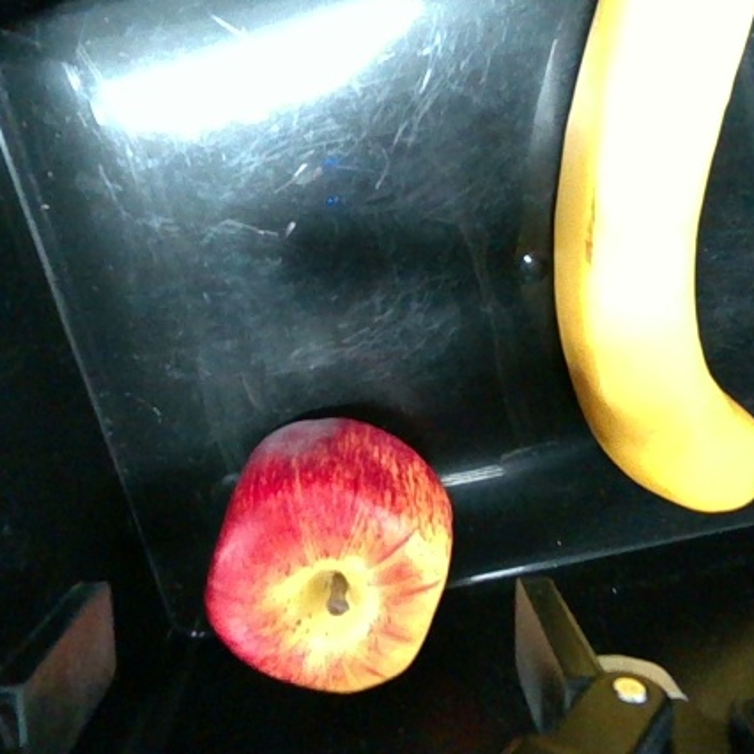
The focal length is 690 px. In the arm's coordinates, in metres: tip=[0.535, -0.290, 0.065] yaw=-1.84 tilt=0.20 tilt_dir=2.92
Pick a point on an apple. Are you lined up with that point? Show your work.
Apple: pixel (330, 567)
Spot straight below the gripper: (320, 568)
Offset right in the image ~ 0.002 m
Offset up in the image ~ 0.000 m
Image right, in the arm's axes = (cos(yaw), sin(yaw)) = (cos(-1.84), sin(-1.84)) = (-0.266, -0.964)
Image up, in the arm's axes = (-sin(yaw), cos(yaw)) = (0.964, -0.266)
Move = offset right * image right + offset up * image up = 0.002 * (-0.266, -0.964) + 0.000 * (0.964, -0.266) = (-0.001, -0.002) m
Target = tip + move = (0.535, -0.290) + (-0.001, -0.002) = (0.534, -0.292) m
Distance to move = sqrt((-0.001)**2 + (-0.002)**2) = 0.002 m
Lined up (within 0.02 m)? 0.002 < 0.02, so yes
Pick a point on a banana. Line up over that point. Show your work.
Banana: pixel (677, 9)
Spot straight below the gripper: (320, 568)
Offset right in the image ~ 0.092 m
Offset up in the image ~ 0.134 m
Image right, in the arm's axes = (cos(yaw), sin(yaw)) = (cos(-1.84), sin(-1.84)) = (-0.266, -0.964)
Image up, in the arm's axes = (-sin(yaw), cos(yaw)) = (0.964, -0.266)
Move = offset right * image right + offset up * image up = 0.092 * (-0.266, -0.964) + 0.134 * (0.964, -0.266) = (0.105, -0.124) m
Target = tip + move = (0.535, -0.290) + (0.105, -0.124) = (0.640, -0.414) m
Distance to move = sqrt(0.105**2 + (-0.124)**2) = 0.162 m
Lined up before the move (within 0.02 m)? 0.162 >= 0.02, so no
